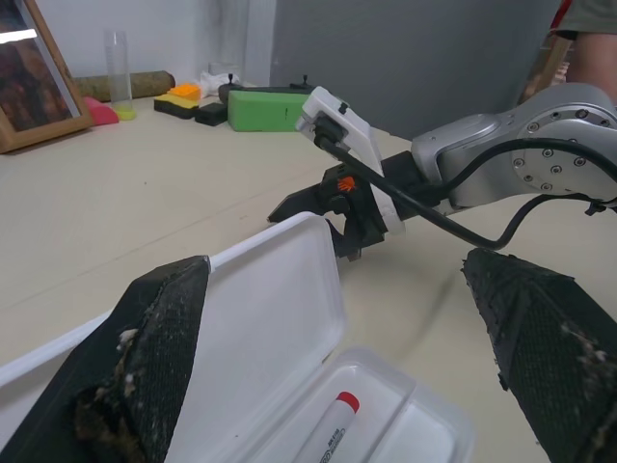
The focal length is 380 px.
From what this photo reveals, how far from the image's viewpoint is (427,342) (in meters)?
0.28

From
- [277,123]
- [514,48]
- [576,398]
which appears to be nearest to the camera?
[576,398]

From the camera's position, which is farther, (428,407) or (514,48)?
(514,48)

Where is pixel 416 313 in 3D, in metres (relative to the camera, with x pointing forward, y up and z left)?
(0.300, -0.061, -0.084)

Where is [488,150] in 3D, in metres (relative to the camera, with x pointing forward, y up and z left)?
(0.236, 0.051, -0.110)

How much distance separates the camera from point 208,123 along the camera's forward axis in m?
0.64

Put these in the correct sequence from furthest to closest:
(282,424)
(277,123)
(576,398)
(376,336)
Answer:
(277,123) > (376,336) > (282,424) > (576,398)

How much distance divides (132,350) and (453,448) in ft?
0.70

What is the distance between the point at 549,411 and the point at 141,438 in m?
0.07

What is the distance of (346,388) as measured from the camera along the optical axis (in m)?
0.23

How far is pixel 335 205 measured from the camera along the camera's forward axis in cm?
27.6

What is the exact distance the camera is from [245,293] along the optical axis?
184mm

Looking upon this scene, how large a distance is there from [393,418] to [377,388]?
0.02 metres

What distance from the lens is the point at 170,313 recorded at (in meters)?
0.07

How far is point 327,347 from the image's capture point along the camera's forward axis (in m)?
0.23

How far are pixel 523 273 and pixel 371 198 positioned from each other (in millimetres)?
192

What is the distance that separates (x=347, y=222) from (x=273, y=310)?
10.8cm

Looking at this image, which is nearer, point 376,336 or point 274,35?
point 376,336

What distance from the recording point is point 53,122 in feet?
1.62

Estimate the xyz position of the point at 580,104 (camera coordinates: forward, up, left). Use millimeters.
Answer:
(212, 72, -150)

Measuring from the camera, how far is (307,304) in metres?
0.22

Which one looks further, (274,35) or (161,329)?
(274,35)

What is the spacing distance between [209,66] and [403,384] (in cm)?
79.7
